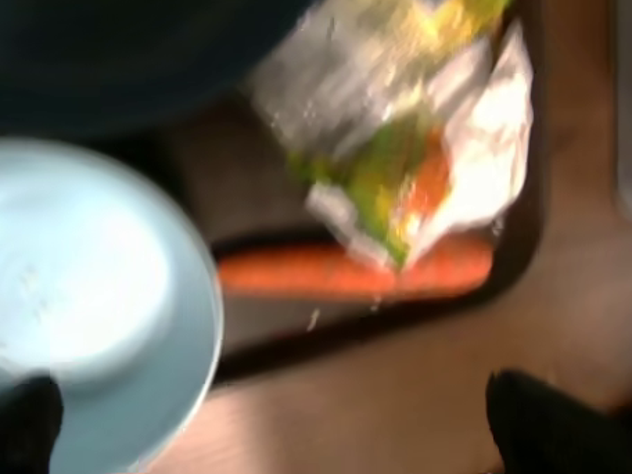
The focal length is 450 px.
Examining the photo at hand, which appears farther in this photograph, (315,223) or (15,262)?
(315,223)

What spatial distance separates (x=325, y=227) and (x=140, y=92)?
101 mm

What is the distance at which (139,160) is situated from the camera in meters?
0.174

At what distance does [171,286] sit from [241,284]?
29 millimetres

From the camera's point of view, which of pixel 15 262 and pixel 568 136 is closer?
pixel 15 262

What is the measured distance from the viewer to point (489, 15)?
0.629 ft

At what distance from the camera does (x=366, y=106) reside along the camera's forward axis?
0.606 feet

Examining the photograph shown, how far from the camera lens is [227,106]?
184 mm

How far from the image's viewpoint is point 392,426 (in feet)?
0.823

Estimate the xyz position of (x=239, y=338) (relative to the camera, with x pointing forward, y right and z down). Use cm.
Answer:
(20.4, -3.6, 4.7)

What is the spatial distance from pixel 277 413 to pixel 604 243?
0.222 m

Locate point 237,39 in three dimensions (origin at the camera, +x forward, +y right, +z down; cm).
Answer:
(15.1, -2.7, -6.7)

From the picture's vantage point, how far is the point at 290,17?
0.143m

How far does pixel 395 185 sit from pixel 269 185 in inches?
2.21

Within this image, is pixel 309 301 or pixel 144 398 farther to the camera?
pixel 309 301

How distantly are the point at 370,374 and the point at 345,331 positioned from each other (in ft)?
0.104

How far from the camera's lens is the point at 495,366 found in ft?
0.892

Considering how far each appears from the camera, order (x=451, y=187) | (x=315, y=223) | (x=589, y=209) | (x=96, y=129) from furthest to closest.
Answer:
(x=589, y=209), (x=315, y=223), (x=451, y=187), (x=96, y=129)

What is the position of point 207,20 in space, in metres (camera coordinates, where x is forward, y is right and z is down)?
(0.163, -0.041, -0.081)

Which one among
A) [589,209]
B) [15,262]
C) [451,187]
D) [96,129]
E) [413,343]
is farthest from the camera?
[589,209]

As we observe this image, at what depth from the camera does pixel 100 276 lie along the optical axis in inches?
6.65

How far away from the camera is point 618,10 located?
25.7 centimetres

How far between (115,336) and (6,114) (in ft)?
0.306
